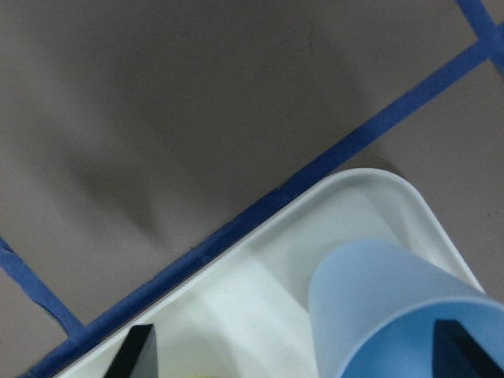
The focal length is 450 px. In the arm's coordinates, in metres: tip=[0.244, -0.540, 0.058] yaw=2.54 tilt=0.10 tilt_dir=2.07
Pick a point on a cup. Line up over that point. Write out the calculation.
Cup: at (378, 299)
Where the gripper would land: (272, 270)
Error right in the image ≈ 0.028 m
Error up in the image ≈ 0.013 m, ignoring height (the point only appears below the landing spot because of the viewpoint)
Image right, in the arm's axes = (cos(yaw), sin(yaw)) = (cos(2.54), sin(2.54)) = (-0.824, 0.566)
Image up, in the arm's axes = (-sin(yaw), cos(yaw)) = (-0.566, -0.824)
Move = error right · image right + error up · image up = 0.028 · (-0.824, 0.566) + 0.013 · (-0.566, -0.824) = (-0.030, 0.005) m
Goal = tip + move = (0.244, -0.540) + (-0.030, 0.005) = (0.214, -0.535) m
Length of the move = √((-0.030)² + 0.005²) = 0.030 m
Lined up to begin with (within 0.02 m)? 0.030 ≥ 0.02, so no
